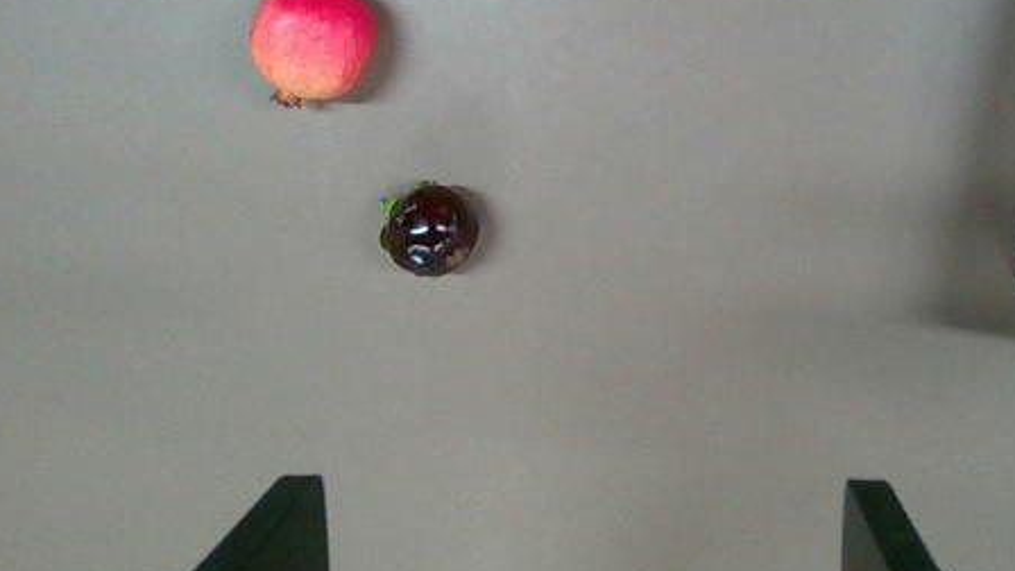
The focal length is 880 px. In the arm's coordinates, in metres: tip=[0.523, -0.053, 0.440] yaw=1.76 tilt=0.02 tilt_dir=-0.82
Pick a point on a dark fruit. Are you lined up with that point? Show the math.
Dark fruit: pixel (433, 223)
Spot straight below the gripper: (638, 219)
Offset right in the image ~ -0.130 m
Offset up in the image ~ 0.006 m
Image right, in the arm's axes = (cos(yaw), sin(yaw)) = (cos(1.76), sin(1.76)) = (-0.188, 0.982)
Image up, in the arm's axes = (-sin(yaw), cos(yaw)) = (-0.982, -0.188)
Move = offset right * image right + offset up * image up = -0.130 * (-0.188, 0.982) + 0.006 * (-0.982, -0.188) = (0.019, -0.129) m
Target = tip + move = (0.523, -0.053) + (0.019, -0.129) = (0.542, -0.182) m
Length of the move = sqrt(0.019**2 + (-0.129)**2) = 0.130 m
Lined up (within 0.02 m)? 0.130 >= 0.02, so no
